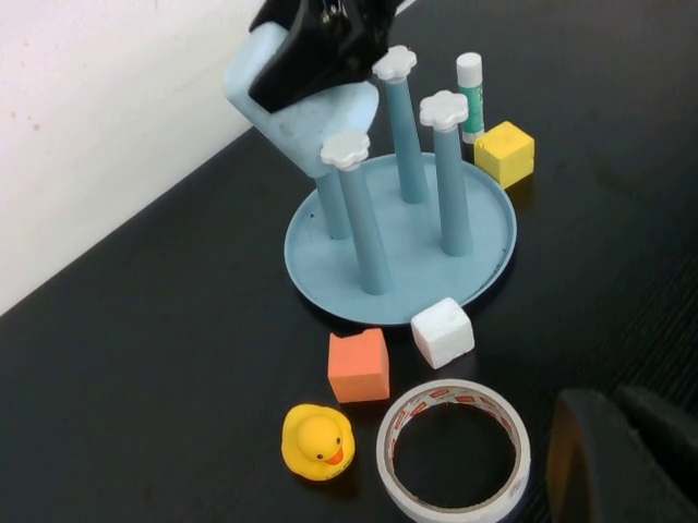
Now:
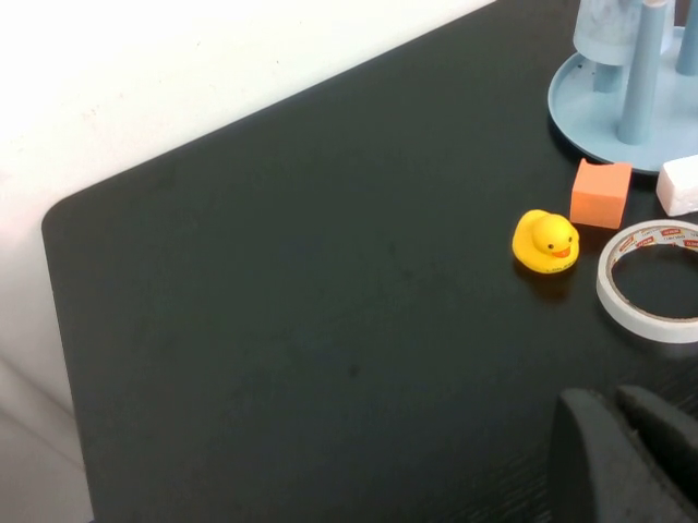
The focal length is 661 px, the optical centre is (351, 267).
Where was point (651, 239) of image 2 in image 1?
[423, 404]
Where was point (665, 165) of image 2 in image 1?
[414, 319]
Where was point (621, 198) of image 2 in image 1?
[380, 373]
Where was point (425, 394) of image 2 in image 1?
out of view
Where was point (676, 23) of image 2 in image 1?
[391, 149]
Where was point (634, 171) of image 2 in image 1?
[386, 329]
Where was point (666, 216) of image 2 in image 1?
[431, 372]
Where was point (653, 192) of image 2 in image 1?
[412, 343]
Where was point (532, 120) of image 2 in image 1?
[276, 287]
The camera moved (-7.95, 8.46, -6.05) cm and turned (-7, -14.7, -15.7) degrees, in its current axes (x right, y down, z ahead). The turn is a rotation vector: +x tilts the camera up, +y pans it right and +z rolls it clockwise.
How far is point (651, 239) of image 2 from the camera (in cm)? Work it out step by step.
In image 1: (423, 404)
Lens distortion: small
Corrected for the turn = (423, 404) rotated by (7, 14.7, 15.7) degrees = (567, 366)
Parallax in y = 366 - 239 = 127 px
Pixels from centre = 366 - 267 = 99 px
Depth = (focal length * move down - pixels from centre * move ahead) / parallax = (661 * 8.46 - 99 * (-6.05)) / 127 = (5592.06 - (-598.95)) / 127 = 6191.01 / 127 = 48.7 cm
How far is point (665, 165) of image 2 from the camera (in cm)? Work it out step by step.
In image 1: (414, 319)
Lens distortion: small
Corrected for the turn = (414, 319) rotated by (7, 14.7, 15.7) degrees = (584, 279)
Parallax in y = 279 - 165 = 114 px
Pixels from centre = 279 - 267 = 12 px
Depth = (focal length * move down - pixels from centre * move ahead) / parallax = (661 * 8.46 - 12 * (-6.05)) / 114 = (5592.06 - (-72.6)) / 114 = 5664.66 / 114 = 49.7 cm
